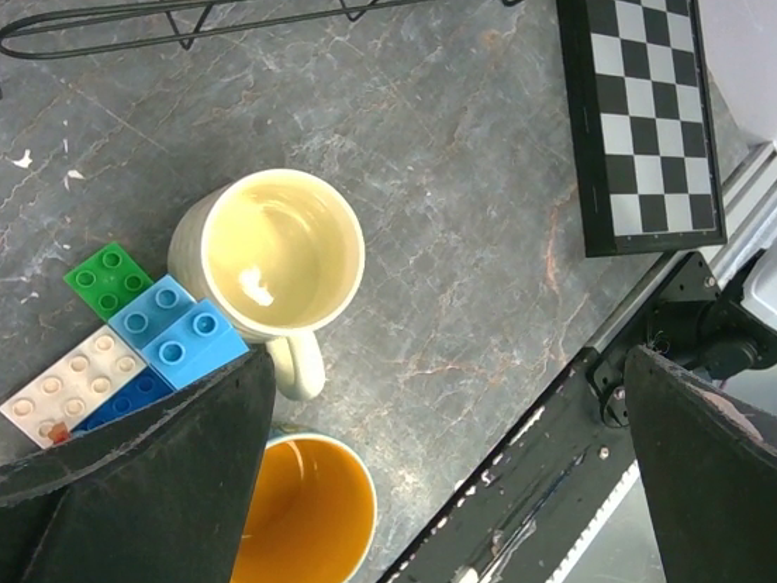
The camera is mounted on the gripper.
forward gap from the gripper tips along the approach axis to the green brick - 0.128 metres
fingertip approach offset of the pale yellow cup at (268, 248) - 0.194 metres
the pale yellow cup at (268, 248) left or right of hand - Left
